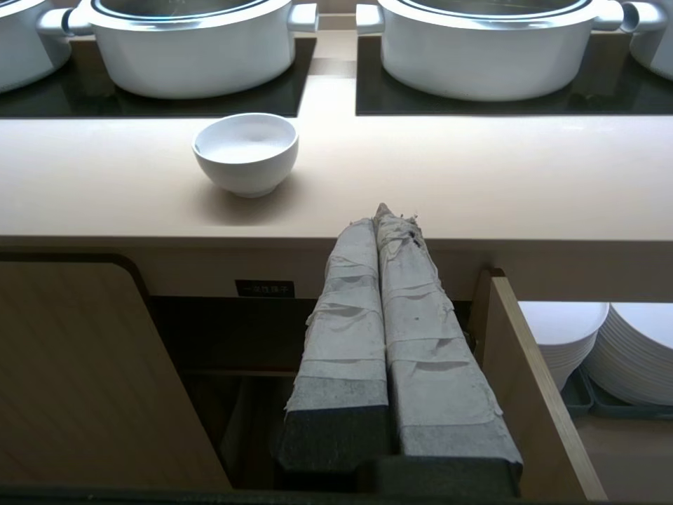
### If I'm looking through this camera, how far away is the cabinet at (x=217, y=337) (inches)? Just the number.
32

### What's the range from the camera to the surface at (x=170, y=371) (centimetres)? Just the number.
61

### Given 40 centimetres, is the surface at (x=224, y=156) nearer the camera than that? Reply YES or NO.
NO

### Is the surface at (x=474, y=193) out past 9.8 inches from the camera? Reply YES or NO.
YES

